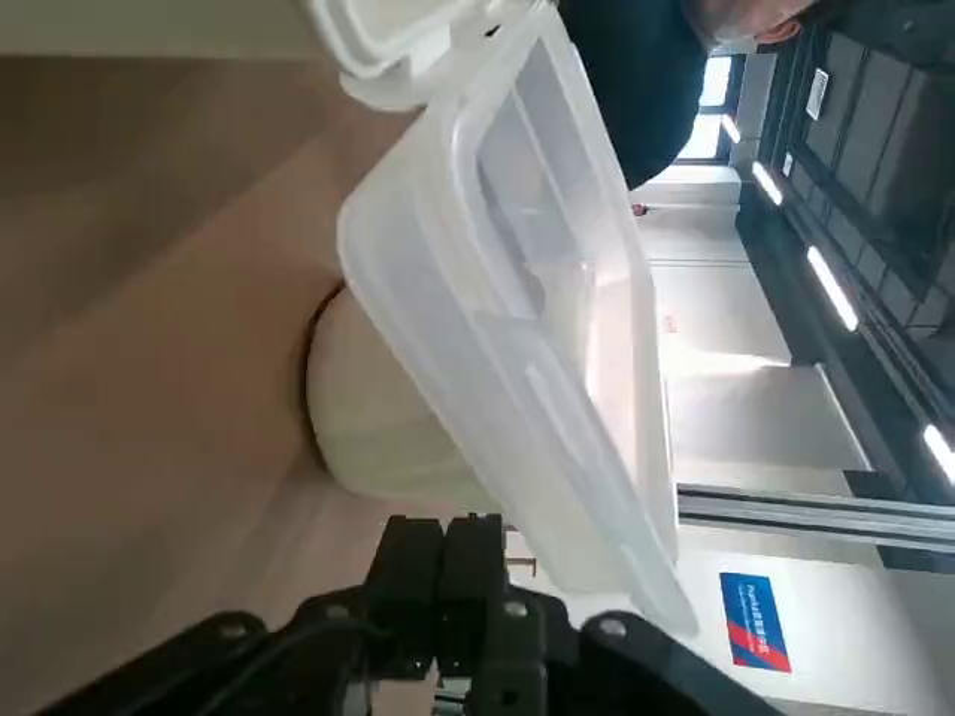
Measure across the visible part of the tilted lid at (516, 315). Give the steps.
Physical span ≈ 12.0 cm
Edges: (436, 96), (618, 592)
Span in pixels = sqrt((618 - 436)^2 + (592 - 96)^2) = 528 px
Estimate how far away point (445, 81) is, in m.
0.12
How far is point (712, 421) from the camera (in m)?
4.80
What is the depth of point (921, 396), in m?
3.83
